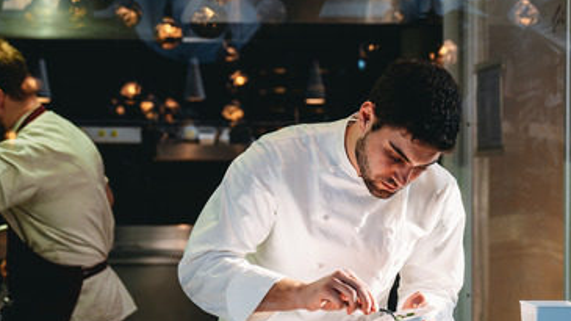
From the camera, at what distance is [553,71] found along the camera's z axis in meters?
4.19

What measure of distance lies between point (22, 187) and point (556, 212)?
2.02m

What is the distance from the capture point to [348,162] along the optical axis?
2971 mm

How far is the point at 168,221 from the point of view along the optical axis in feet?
18.1

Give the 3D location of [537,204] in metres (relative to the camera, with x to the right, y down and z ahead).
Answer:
(1.01, 0.18, 4.43)

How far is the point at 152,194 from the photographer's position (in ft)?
18.1

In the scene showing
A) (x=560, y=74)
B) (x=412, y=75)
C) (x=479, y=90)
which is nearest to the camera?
(x=412, y=75)

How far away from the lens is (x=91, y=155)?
4296 millimetres

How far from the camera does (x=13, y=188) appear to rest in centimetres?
420

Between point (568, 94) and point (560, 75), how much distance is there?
5.1 inches

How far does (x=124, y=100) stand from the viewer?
5555 mm

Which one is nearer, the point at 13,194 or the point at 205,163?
the point at 13,194

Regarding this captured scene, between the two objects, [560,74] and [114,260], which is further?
[114,260]

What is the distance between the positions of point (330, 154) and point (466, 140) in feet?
7.19

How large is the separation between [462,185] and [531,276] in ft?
2.38

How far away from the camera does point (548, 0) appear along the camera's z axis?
4273mm

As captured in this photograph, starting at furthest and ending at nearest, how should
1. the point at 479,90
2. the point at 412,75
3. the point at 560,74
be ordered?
the point at 479,90 > the point at 560,74 > the point at 412,75

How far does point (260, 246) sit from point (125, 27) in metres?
2.62

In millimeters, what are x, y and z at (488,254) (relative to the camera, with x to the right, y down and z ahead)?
(911, 419, 4972)

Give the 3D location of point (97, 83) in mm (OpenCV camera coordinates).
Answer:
(-931, -381, 5527)

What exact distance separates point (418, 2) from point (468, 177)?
0.89 m

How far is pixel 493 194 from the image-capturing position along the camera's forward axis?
16.2 ft

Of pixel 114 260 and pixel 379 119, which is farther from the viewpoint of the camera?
pixel 114 260
